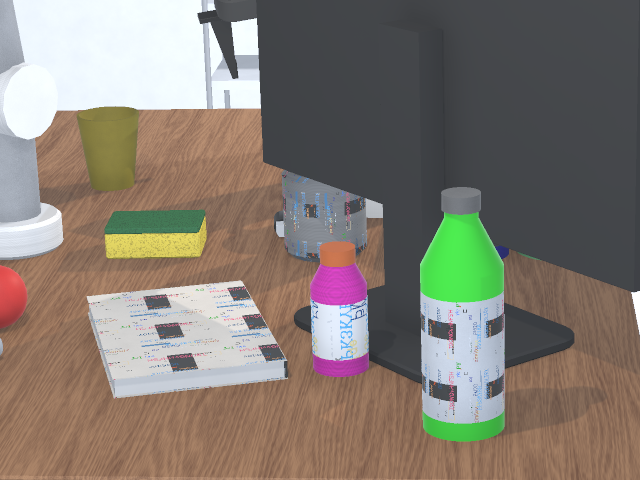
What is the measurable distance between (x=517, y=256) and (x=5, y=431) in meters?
0.60

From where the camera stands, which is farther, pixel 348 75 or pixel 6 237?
pixel 6 237

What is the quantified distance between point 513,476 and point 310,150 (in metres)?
0.49

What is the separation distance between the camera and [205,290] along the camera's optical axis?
5.783 feet

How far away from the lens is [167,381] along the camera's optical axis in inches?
61.86

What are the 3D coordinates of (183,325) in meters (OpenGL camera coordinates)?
(-0.121, -0.076, -1.674)

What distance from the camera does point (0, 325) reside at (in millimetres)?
1715

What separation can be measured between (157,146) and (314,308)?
79.9 cm

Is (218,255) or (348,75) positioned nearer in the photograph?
(348,75)

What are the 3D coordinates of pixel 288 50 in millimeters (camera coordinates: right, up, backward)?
(-30, 178, -1774)

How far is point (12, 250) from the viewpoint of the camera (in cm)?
192.0

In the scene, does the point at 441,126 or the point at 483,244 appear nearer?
the point at 483,244

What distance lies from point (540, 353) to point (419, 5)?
31.4 centimetres

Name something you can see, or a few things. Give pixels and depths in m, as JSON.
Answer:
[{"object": "sponge", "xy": [155, 234], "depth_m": 1.907}, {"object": "cup", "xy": [110, 146], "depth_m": 2.135}]

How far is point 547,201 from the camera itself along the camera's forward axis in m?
1.51

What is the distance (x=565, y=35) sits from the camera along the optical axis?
145.6 centimetres

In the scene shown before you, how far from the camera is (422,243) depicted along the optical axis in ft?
5.31

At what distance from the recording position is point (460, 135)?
158.7cm
